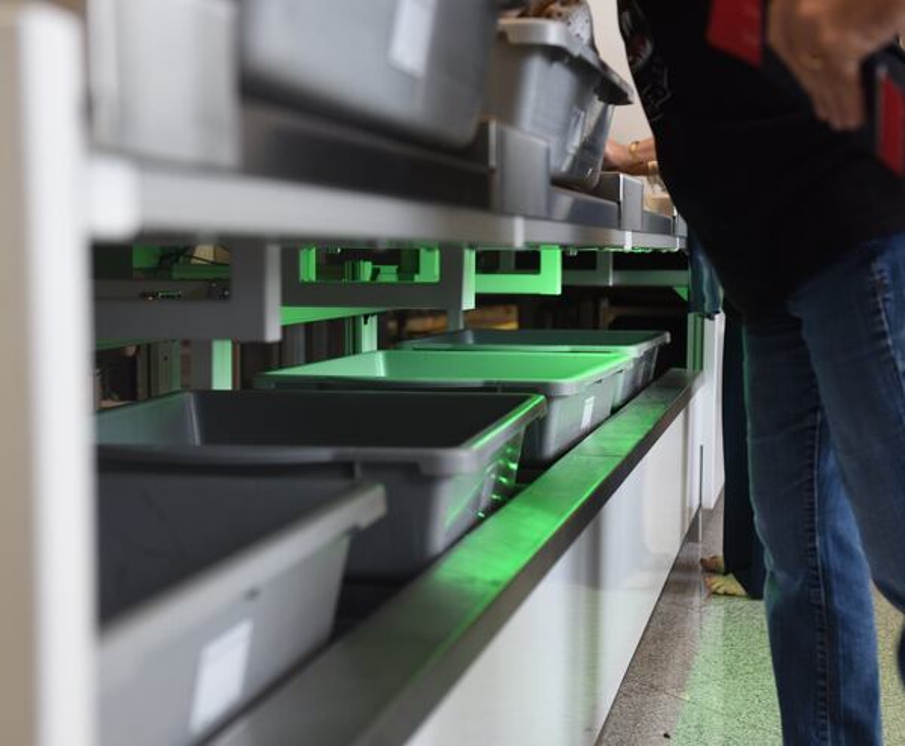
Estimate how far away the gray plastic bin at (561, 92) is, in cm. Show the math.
Edge pixels: (497, 27), (607, 140)
True size ≈ 18.4 cm
Apparent size = √((607 − 497)² + (140 − 27)²) = 158 px
Focal length ≈ 1310 px
Depth = focal length × true size / apparent size = 1310 × 18.4 / 158 = 152.6 cm
